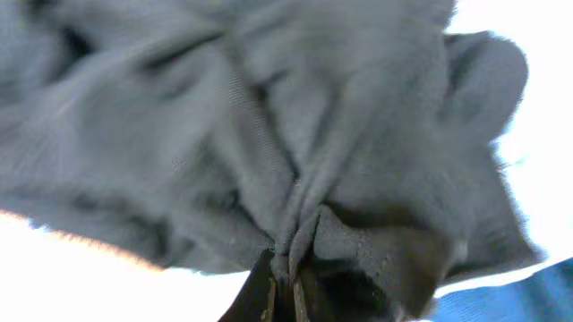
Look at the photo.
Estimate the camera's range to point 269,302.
That's 6.2 centimetres.
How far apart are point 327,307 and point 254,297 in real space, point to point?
approx 1.5 centimetres
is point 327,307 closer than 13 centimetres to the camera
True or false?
true
